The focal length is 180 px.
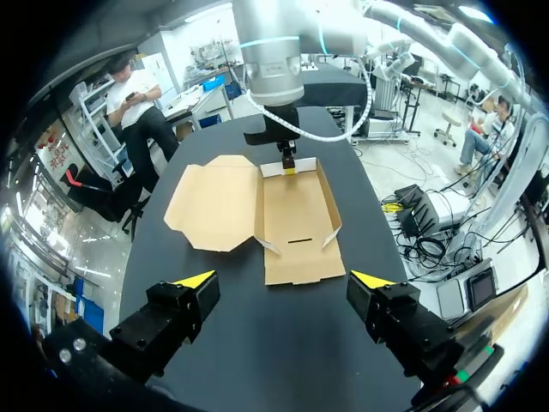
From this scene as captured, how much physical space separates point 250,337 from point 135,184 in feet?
5.83

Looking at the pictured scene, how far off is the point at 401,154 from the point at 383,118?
0.42 meters

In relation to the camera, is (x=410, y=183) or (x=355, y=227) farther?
(x=410, y=183)

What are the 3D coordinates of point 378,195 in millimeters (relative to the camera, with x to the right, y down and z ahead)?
(754, -134, 1277)

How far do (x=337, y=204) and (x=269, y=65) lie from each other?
1.016ft

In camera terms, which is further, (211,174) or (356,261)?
(211,174)

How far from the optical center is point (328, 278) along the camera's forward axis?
30.0 centimetres

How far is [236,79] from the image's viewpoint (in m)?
3.17

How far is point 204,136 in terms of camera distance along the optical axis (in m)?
0.71

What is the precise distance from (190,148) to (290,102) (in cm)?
57.3

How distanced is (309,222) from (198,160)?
47.2 cm

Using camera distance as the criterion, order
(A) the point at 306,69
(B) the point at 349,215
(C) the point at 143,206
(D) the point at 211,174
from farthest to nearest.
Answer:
1. (C) the point at 143,206
2. (A) the point at 306,69
3. (D) the point at 211,174
4. (B) the point at 349,215

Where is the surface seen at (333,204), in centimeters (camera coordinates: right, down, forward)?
(10.2, -1.5, 35.7)

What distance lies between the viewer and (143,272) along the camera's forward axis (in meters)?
0.36

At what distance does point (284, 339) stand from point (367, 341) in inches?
5.57

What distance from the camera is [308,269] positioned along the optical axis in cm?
31.5

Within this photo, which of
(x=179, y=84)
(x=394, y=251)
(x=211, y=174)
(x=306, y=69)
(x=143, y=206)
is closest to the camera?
(x=394, y=251)

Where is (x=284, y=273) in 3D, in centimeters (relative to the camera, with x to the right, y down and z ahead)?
(0.3, 11.2, 31.9)

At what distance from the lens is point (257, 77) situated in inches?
9.04

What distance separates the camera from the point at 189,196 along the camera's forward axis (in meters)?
0.36

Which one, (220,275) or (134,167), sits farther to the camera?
(134,167)

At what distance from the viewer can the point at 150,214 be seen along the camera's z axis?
479 millimetres

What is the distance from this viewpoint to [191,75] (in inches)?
117.60
